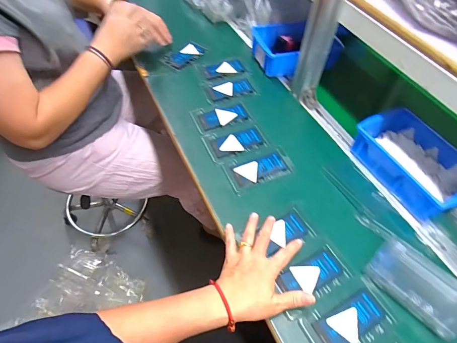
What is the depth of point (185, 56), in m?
0.762
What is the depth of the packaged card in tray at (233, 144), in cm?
60.6
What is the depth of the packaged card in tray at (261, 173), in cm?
57.3
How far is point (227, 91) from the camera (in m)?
0.698
